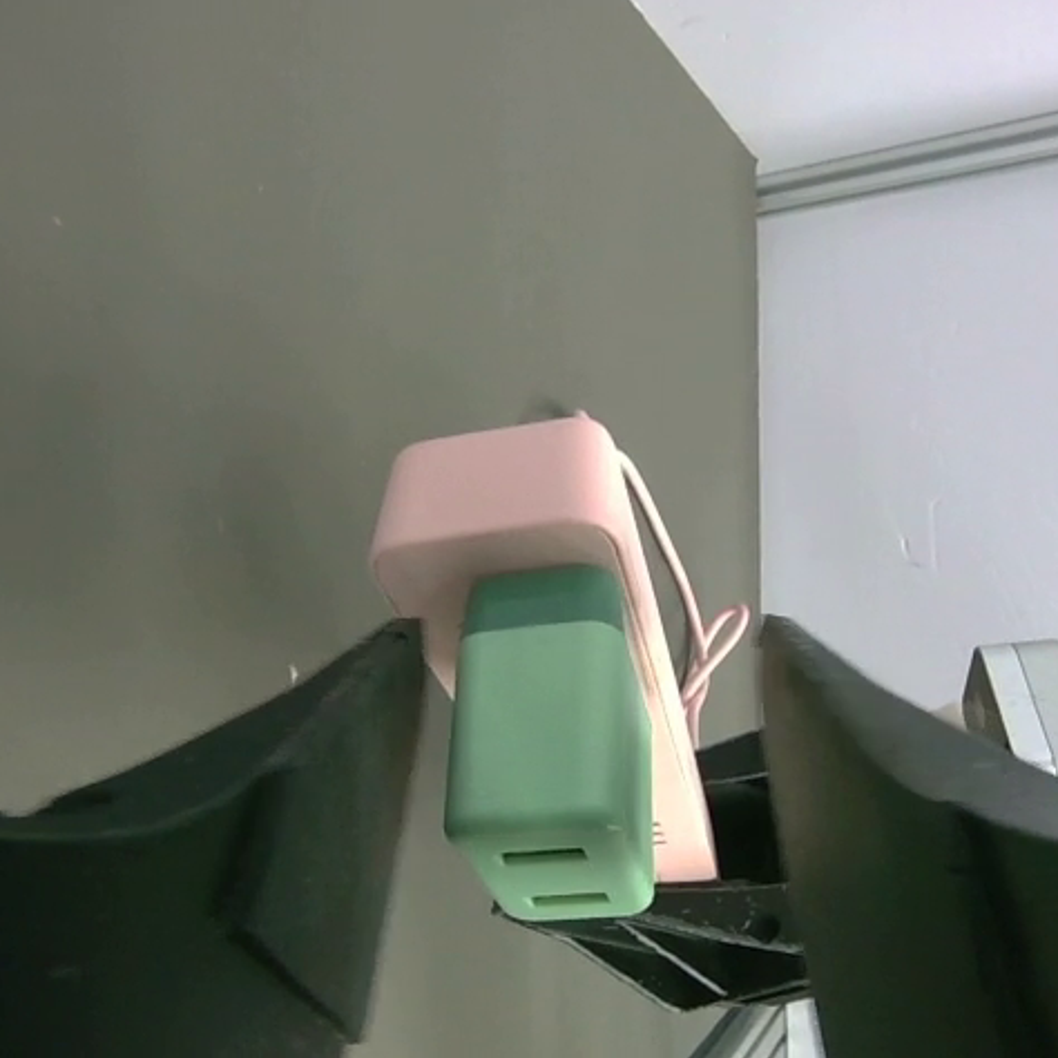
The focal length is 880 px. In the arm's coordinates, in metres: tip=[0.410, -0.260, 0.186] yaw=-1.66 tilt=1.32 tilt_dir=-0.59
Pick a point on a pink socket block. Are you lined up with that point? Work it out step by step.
Pink socket block: pixel (530, 496)
Going straight down, the gripper lands at: (588, 638)
Offset right in the image ≈ -0.014 m
Offset up in the image ≈ 0.023 m
Image right, in the arm's axes = (cos(yaw), sin(yaw)) = (cos(-1.66), sin(-1.66)) = (-0.089, -0.996)
Image up, in the arm's axes = (-sin(yaw), cos(yaw)) = (0.996, -0.089)
Move = offset right · image right + offset up · image up = -0.014 · (-0.089, -0.996) + 0.023 · (0.996, -0.089) = (0.024, 0.012) m
New position = tip + move = (0.410, -0.260) + (0.024, 0.012) = (0.434, -0.248) m
Length of the move = √(0.024² + 0.012²) = 0.027 m
Lined up (within 0.02 m)? 0.027 ≥ 0.02, so no
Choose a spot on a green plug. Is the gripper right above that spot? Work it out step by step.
Green plug: pixel (550, 764)
Going straight down, the gripper lands at: (588, 638)
Offset right in the image ≈ -0.025 m
Offset up in the image ≈ -0.017 m
Image right, in the arm's axes = (cos(yaw), sin(yaw)) = (cos(-1.66), sin(-1.66)) = (-0.089, -0.996)
Image up, in the arm's axes = (-sin(yaw), cos(yaw)) = (0.996, -0.089)
Move = offset right · image right + offset up · image up = -0.025 · (-0.089, -0.996) + (-0.017) · (0.996, -0.089) = (-0.015, 0.026) m
New position = tip + move = (0.410, -0.260) + (-0.015, 0.026) = (0.395, -0.234) m
Length of the move = √((-0.015)² + 0.026²) = 0.030 m
Lined up (within 0.02 m)? 0.030 ≥ 0.02, so no
